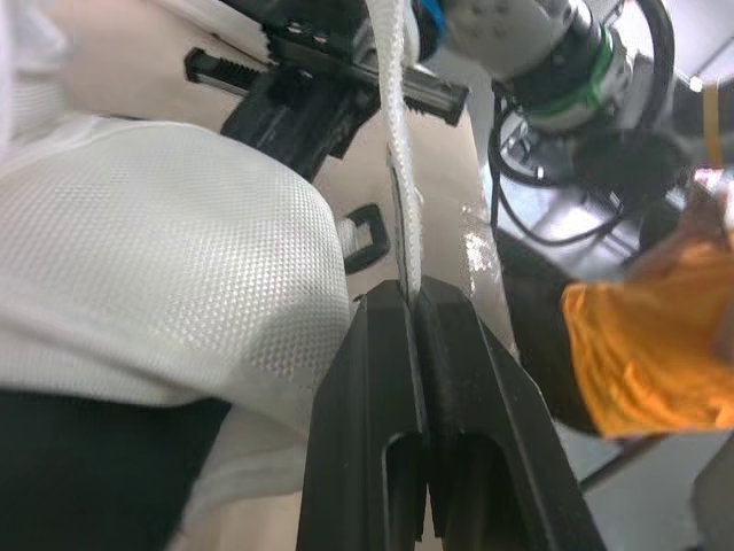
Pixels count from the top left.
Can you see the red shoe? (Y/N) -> N
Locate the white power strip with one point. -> not in frame
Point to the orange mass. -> (642, 343)
